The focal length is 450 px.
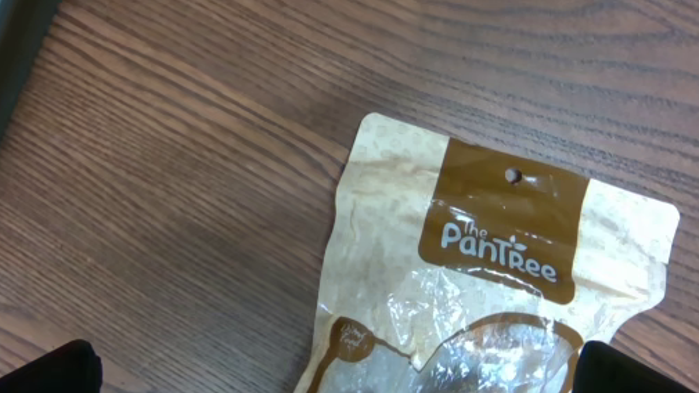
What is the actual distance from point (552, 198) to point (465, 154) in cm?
4.5

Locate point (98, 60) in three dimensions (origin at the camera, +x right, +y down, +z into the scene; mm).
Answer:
(-134, -73, 234)

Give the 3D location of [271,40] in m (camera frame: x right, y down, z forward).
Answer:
(-0.040, -0.079, 0.229)

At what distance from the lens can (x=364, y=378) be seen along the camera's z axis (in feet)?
0.700

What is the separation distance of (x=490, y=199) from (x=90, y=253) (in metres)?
0.208

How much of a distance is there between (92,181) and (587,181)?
25.2cm

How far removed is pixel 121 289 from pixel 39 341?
0.057 m

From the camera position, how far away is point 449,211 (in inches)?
8.11

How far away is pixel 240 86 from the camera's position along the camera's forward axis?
23.0 centimetres

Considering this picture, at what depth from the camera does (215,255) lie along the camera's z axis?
231mm

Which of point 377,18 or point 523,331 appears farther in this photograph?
point 377,18

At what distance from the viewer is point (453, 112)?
0.736 ft

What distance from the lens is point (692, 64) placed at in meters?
0.219

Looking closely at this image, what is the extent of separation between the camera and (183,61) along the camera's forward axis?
0.232 m

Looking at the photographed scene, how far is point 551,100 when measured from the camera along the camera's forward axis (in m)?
0.222

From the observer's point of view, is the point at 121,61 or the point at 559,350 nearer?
the point at 559,350

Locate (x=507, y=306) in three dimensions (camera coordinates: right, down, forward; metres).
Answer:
(0.068, 0.048, 0.196)

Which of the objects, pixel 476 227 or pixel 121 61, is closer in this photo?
pixel 476 227

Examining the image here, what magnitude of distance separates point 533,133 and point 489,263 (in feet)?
0.233

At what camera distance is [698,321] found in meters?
0.218

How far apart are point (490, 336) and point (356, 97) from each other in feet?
0.423
